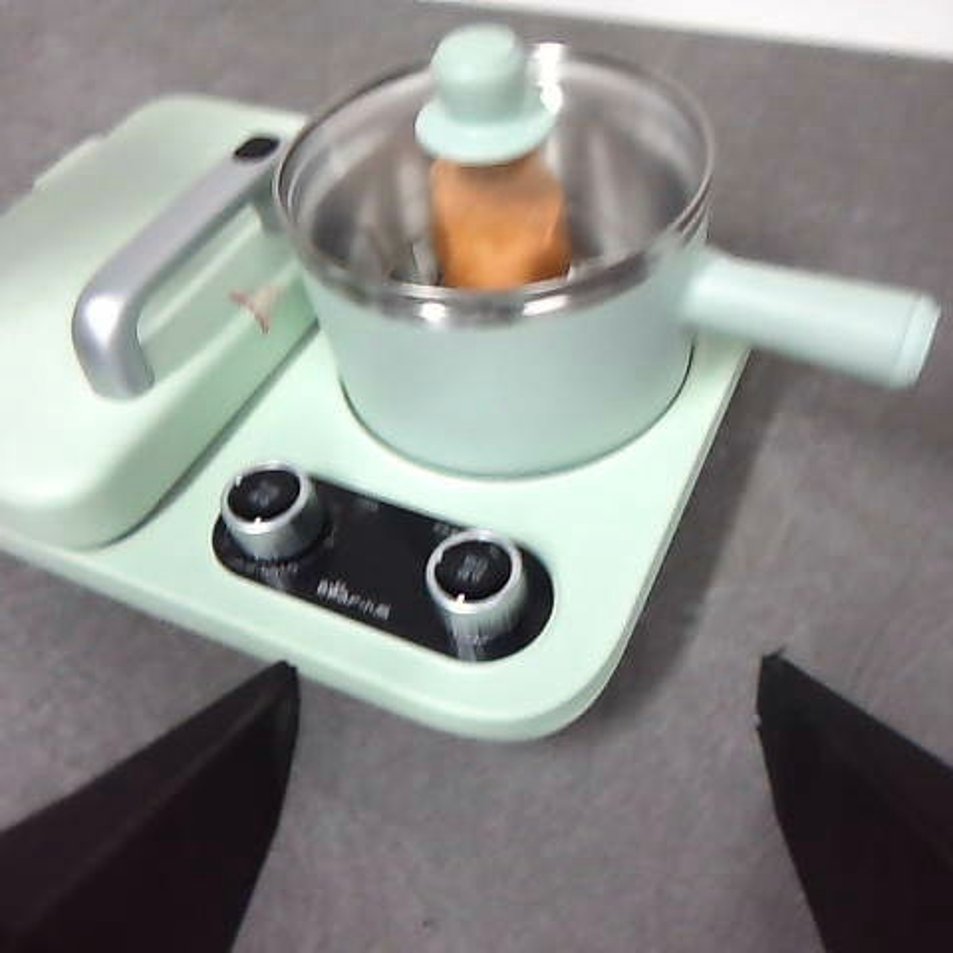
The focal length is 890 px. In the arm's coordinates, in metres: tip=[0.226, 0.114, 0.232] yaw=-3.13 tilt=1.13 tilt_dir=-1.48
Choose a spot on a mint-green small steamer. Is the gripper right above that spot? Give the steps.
Mint-green small steamer: at (533, 378)
Where the gripper would land: below the picture
Error right in the picture: about -0.011 m
Error up in the picture: about 0.170 m
Picture right, in the arm's axes = (cos(yaw), sin(yaw)) = (cos(-3.13), sin(-3.13)) = (-1.000, -0.012)
Picture up, in the arm's axes = (-sin(yaw), cos(yaw)) = (0.012, -1.000)
Move = error right * picture right + error up * picture up = -0.011 * (-1.000, -0.012) + 0.170 * (0.012, -1.000) = (0.013, -0.170) m
Target = tip + move = (0.226, 0.114) + (0.013, -0.170) = (0.239, -0.056) m
Distance to move = sqrt(0.013^2 + (-0.170)^2) = 0.170 m
Lined up (within 0.02 m)? 0.170 >= 0.02, so no
